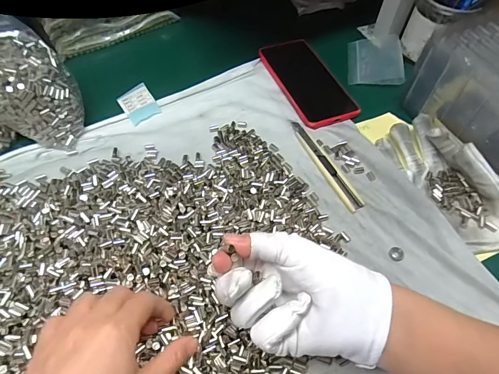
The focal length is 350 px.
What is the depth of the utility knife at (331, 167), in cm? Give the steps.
Opposite edges: (292, 121), (358, 209)
Real size across the line of sight ~ 12.7 cm
Apparent size = sqrt((358 - 292)**2 + (209 - 121)**2) = 110 px
Distance from the camera = focal length * real size / apparent size = 350 * 12.7 / 110 = 40.4 cm
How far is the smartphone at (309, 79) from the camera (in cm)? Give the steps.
Opposite edges: (274, 44), (337, 123)
Real size across the line of sight ~ 13.7 cm
Apparent size = sqrt((337 - 274)**2 + (123 - 44)**2) = 101 px
Distance from the camera = focal length * real size / apparent size = 350 * 13.7 / 101 = 47.5 cm
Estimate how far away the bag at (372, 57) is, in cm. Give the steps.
Opposite edges: (347, 60), (403, 60)
Real size across the line of sight ~ 8.1 cm
Apparent size = 403 - 347 = 56 px
Distance from the camera = focal length * real size / apparent size = 350 * 8.1 / 56 = 50.6 cm
